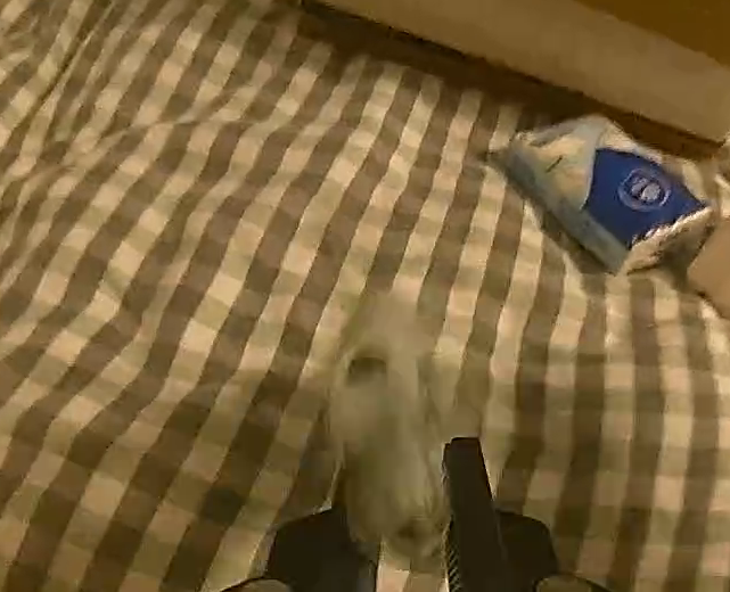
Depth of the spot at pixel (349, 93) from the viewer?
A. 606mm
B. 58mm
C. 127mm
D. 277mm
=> D
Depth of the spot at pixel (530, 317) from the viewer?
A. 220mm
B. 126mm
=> A
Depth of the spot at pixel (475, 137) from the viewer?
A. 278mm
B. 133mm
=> A
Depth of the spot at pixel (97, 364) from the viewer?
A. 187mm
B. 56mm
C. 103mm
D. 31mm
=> A
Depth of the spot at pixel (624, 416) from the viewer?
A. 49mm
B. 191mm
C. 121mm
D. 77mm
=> B
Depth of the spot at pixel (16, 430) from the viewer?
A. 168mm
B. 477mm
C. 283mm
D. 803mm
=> A
